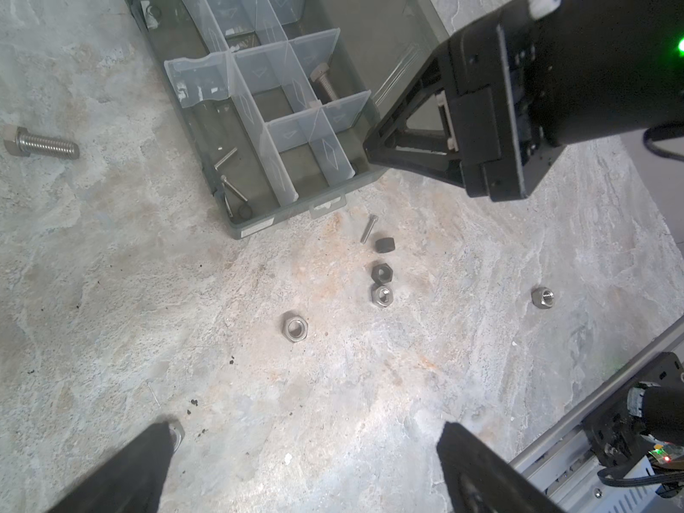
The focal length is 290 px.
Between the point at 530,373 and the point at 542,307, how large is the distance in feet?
0.272

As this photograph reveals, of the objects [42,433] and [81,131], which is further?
[81,131]

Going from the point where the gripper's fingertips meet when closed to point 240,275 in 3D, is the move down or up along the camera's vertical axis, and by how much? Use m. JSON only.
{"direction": "up", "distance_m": 0.037}

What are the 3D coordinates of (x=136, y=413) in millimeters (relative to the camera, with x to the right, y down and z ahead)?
(-176, 125, 221)

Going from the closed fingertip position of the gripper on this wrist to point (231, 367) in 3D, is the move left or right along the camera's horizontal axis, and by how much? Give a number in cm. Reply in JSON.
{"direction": "left", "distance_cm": 9.3}

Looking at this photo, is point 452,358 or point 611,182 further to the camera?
point 611,182

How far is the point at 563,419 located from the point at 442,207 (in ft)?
0.948

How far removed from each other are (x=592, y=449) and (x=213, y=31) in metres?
0.624

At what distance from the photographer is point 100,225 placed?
241 millimetres

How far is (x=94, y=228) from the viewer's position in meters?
0.239

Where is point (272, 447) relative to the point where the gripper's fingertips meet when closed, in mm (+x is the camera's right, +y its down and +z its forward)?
(-54, 112, 166)

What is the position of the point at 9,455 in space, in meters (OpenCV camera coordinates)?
(-0.256, 0.143, 0.184)

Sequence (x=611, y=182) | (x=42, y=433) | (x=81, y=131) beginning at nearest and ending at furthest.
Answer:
1. (x=42, y=433)
2. (x=81, y=131)
3. (x=611, y=182)

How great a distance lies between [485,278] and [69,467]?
18.20 inches

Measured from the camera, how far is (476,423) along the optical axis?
343 mm

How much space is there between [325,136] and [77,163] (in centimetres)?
23.8

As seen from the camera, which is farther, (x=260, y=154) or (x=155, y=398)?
(x=260, y=154)

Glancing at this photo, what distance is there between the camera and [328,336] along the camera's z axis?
0.300m

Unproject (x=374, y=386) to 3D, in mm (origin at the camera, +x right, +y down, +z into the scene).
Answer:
(33, 130, 307)

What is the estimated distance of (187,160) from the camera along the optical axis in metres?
0.283

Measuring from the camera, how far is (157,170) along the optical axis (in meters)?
0.270

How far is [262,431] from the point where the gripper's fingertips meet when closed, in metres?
0.202

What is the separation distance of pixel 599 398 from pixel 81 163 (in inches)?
25.78

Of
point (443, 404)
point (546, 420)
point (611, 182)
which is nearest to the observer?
point (443, 404)

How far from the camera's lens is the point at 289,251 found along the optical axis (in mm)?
303

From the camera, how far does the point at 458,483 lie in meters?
0.085

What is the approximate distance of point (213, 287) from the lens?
0.267 m
